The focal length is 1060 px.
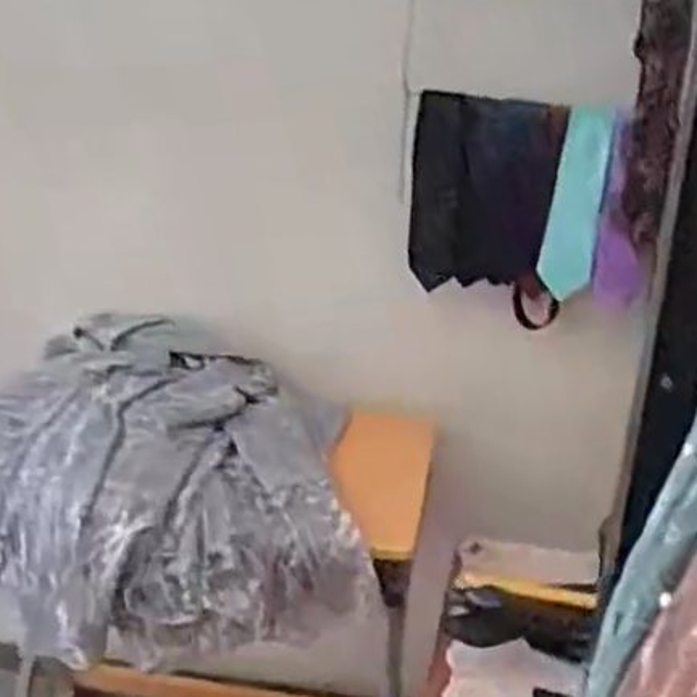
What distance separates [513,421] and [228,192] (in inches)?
22.94

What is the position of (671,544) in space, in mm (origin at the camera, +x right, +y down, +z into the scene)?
(133, 80, 428)

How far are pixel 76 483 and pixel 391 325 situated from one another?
1.818 feet

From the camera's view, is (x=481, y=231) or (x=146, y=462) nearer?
(x=146, y=462)

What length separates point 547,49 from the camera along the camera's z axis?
150.8 centimetres

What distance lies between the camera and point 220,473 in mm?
1429

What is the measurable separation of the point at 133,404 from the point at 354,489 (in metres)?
0.345

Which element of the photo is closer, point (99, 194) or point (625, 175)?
point (625, 175)

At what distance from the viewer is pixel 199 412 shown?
5.175 feet

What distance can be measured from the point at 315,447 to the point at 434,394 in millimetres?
250

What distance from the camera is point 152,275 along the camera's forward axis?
5.590 ft

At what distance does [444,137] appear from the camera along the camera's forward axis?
152.1cm

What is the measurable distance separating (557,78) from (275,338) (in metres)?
0.589

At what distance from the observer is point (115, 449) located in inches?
55.69

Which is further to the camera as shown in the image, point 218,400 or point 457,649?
point 218,400

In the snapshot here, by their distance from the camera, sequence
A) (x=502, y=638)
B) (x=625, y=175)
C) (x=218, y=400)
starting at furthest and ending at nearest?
(x=218, y=400)
(x=625, y=175)
(x=502, y=638)

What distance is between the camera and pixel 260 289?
1676 millimetres

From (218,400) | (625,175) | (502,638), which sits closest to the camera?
(502,638)

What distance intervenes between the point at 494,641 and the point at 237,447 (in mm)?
454

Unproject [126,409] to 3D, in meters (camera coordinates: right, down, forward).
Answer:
(-0.320, 0.088, 1.534)

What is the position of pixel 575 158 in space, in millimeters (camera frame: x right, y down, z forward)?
(310, -258, 1452)

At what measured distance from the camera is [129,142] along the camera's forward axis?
147.4 cm

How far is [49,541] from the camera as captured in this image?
134.8 centimetres
